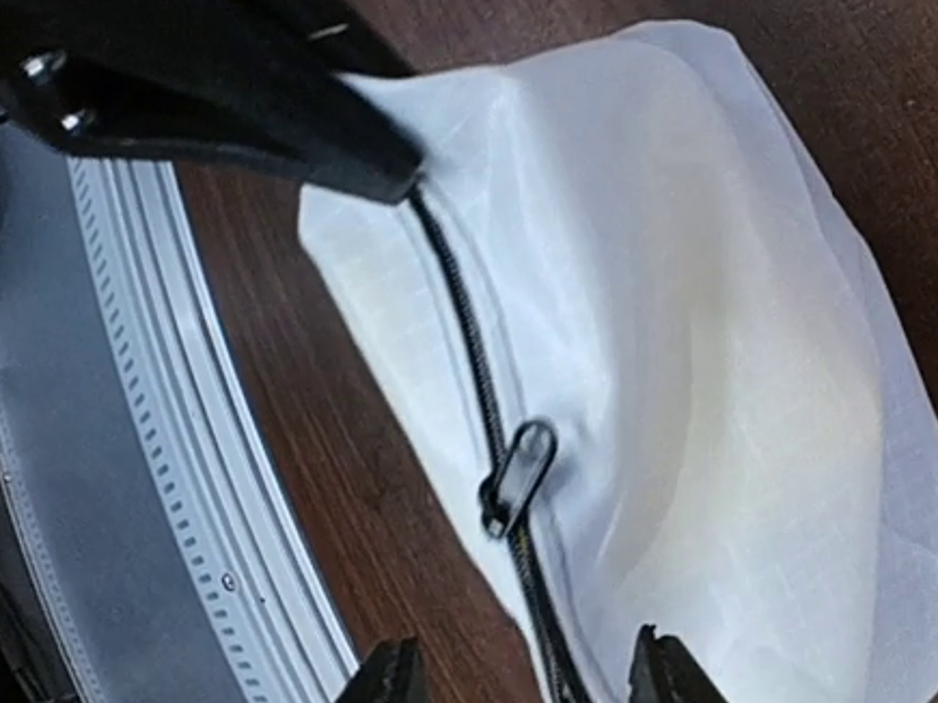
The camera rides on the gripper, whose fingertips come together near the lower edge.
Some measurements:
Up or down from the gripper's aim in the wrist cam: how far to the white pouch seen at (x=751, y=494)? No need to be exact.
Approximately 1 centimetre up.
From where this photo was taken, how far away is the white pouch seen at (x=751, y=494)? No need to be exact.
11 centimetres from the camera.
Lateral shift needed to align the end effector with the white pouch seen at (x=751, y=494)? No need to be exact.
Around 4 centimetres right.
